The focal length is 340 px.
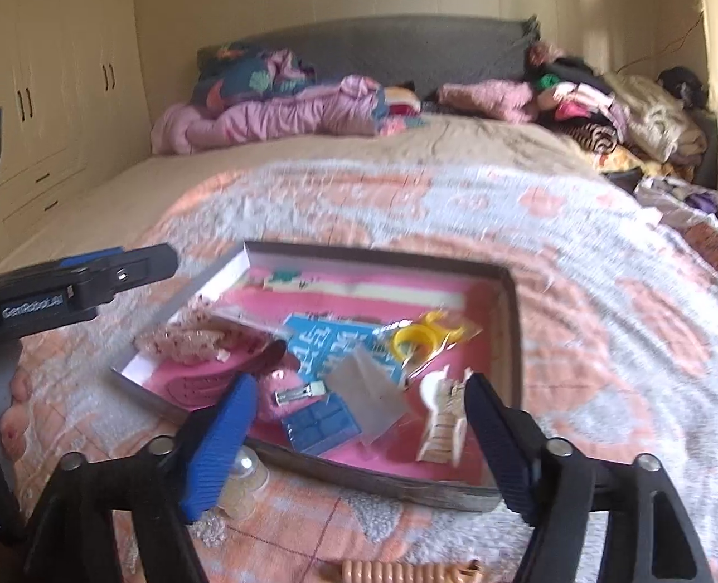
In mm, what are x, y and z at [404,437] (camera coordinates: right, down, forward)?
(30, 95, 209)

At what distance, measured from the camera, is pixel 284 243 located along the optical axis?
14.84 inches

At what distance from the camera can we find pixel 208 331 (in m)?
0.256

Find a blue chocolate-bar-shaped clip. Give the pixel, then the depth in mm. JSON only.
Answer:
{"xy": [321, 424], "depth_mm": 194}

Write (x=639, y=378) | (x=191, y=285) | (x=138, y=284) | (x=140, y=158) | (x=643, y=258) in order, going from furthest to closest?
(x=140, y=158)
(x=643, y=258)
(x=191, y=285)
(x=639, y=378)
(x=138, y=284)

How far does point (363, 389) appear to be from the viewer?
22.6 cm

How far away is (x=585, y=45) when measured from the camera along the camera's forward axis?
53.80 inches

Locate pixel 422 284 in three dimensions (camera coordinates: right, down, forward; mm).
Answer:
(64, -7, 341)

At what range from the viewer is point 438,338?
0.874 feet

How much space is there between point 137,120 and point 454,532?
3113 millimetres

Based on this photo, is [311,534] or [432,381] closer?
[311,534]

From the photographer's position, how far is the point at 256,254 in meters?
0.394

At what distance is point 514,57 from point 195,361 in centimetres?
203.1

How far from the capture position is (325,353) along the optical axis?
277 millimetres

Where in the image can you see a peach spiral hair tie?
(408, 573)

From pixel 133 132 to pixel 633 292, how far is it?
10.072 feet

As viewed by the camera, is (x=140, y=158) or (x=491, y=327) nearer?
(x=491, y=327)

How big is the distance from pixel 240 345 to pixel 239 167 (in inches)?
31.06

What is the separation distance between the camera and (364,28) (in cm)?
154.1
